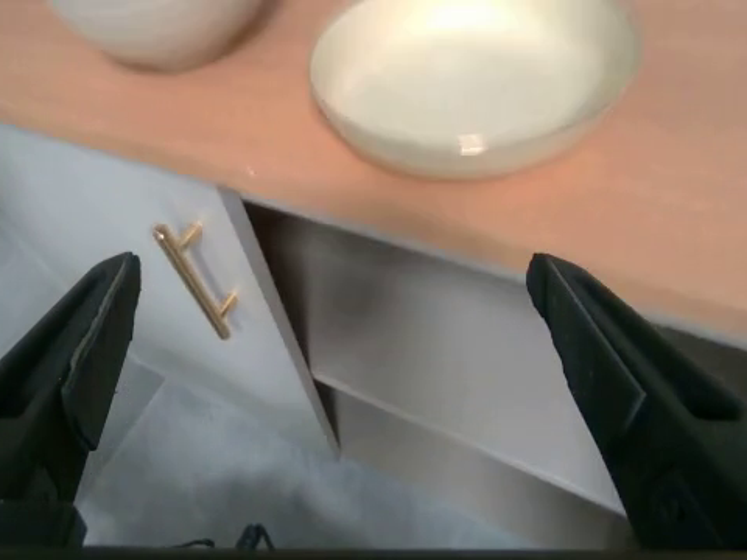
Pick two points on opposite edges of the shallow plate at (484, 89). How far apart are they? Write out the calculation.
Actual size ≈ 14.4 cm
Edge pixels: (313, 89), (623, 89)
Size in pixels = 623 - 313 = 310 px
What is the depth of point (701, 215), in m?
0.209
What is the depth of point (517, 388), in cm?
54.5
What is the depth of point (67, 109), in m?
0.327
